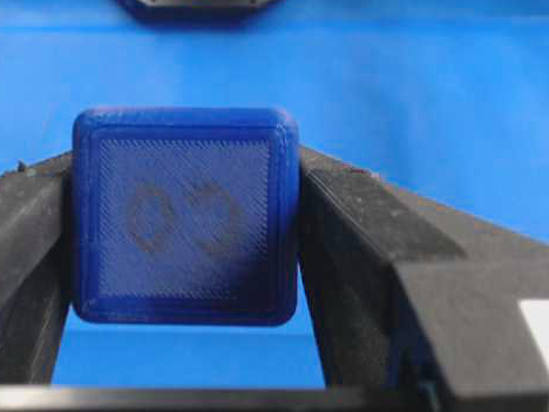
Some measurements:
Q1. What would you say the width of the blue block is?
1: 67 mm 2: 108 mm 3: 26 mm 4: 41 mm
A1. 4

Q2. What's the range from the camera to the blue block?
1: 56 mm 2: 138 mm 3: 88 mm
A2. 2

